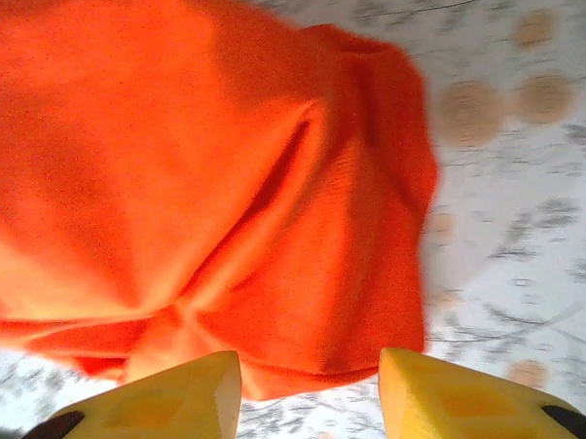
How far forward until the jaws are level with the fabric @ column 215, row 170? 7.8 cm
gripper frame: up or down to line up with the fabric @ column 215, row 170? Up
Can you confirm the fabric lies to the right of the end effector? No
